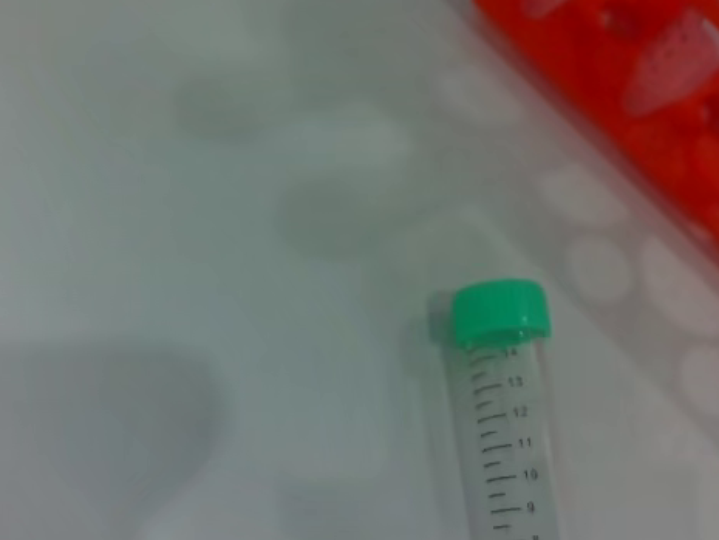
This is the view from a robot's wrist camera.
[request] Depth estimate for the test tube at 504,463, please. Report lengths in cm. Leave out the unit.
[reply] 19.9
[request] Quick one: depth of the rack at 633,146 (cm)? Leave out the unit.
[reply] 23.8
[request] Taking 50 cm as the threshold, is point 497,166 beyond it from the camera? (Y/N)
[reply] N.
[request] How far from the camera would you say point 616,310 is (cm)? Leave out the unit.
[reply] 23.0
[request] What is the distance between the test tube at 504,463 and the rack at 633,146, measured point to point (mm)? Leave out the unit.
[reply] 89
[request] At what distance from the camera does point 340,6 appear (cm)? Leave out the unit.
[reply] 23.7
